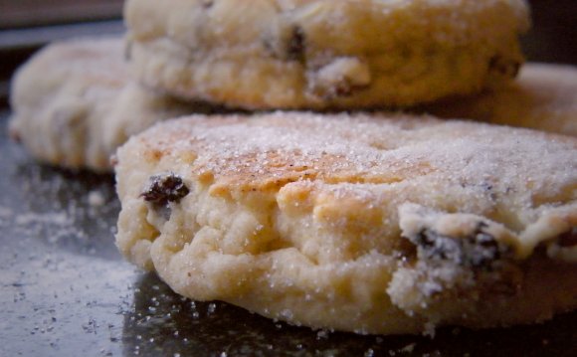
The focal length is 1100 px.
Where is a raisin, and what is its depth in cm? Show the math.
Location: (461, 248)
Endpoints: (409, 240), (504, 252)
Size in pixels = √((504 - 409)² + (252 - 240)²) = 96 px
Physical size ≈ 1.2 cm
Depth = focal length × physical size / size in pixels = 1100 × 1.2 / 96 = 13.8 cm
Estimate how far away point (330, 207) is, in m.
0.143
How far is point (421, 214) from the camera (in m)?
0.141
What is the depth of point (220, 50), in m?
0.194
